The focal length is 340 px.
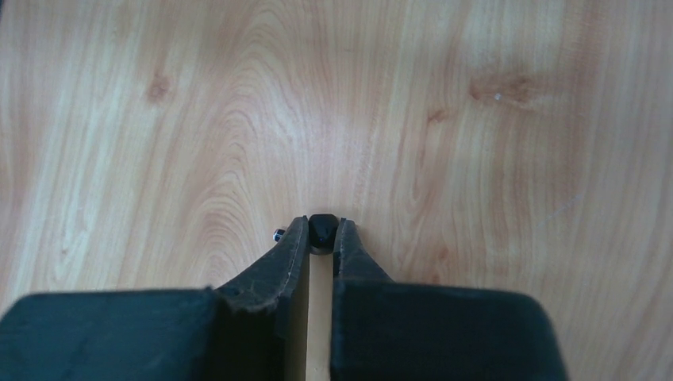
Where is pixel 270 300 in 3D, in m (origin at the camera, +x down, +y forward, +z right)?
(0.022, 0.066, -0.012)

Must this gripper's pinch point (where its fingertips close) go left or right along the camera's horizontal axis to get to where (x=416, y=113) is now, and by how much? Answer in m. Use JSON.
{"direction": "right", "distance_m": 0.043}

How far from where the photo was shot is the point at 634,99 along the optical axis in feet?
0.449

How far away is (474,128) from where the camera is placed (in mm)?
148

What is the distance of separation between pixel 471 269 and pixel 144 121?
0.579 feet

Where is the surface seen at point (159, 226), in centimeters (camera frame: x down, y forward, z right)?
(1.9, 17.2, -8.8)

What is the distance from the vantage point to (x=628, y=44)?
139 millimetres

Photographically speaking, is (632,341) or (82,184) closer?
(632,341)

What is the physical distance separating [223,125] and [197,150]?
1.8 cm

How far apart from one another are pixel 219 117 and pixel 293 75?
43 millimetres

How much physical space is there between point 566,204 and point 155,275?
0.192 metres

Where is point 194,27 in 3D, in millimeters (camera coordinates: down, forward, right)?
(-84, 177, -72)

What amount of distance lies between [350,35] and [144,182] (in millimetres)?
128

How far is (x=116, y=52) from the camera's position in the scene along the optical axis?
0.184 m

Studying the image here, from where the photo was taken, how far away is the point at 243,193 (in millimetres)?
165

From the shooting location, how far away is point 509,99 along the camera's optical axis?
0.146 m

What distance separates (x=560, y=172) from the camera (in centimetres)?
14.0

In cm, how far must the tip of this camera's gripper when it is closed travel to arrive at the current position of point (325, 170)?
2.8

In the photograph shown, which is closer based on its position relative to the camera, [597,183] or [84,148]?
[597,183]

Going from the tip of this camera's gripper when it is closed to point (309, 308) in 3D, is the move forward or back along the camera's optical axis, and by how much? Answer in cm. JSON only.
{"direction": "back", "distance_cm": 10.8}

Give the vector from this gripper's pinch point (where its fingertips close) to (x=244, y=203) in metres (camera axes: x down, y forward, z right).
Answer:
(-0.011, 0.015, -0.037)

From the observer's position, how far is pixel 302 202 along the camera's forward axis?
0.159 meters

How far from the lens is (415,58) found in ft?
0.506

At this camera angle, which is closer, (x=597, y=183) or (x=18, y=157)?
(x=597, y=183)

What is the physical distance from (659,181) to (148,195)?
22.8cm
